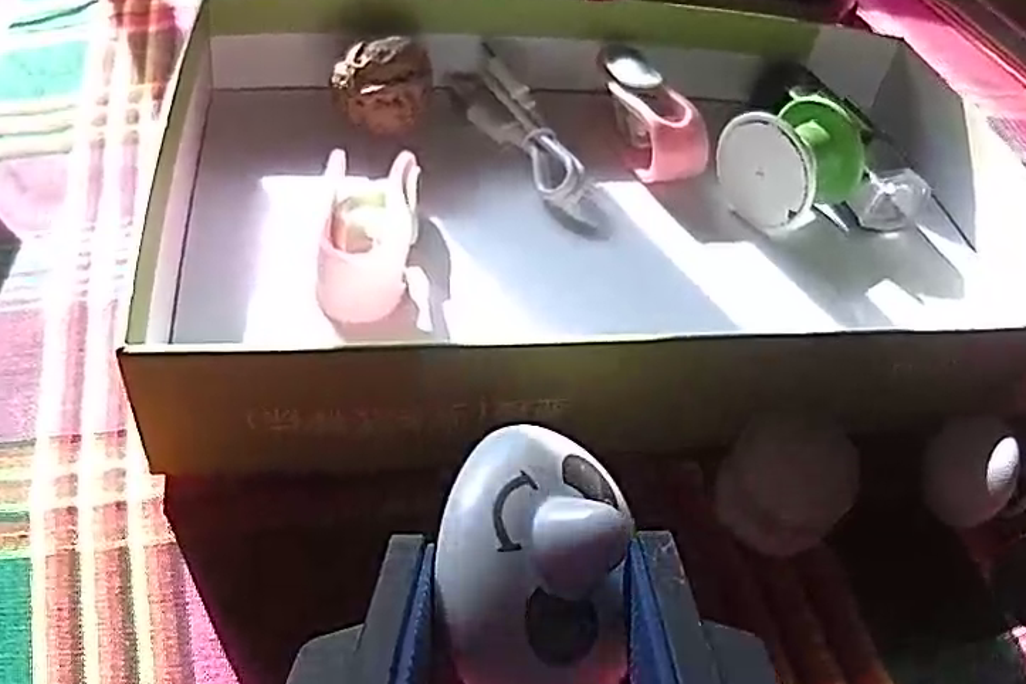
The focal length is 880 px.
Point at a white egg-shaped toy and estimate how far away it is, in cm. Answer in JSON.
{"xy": [528, 592], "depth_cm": 11.2}
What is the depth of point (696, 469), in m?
0.183
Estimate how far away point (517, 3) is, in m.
0.251
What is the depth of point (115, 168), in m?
0.220
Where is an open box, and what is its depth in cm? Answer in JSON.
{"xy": [627, 386], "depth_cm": 16.2}
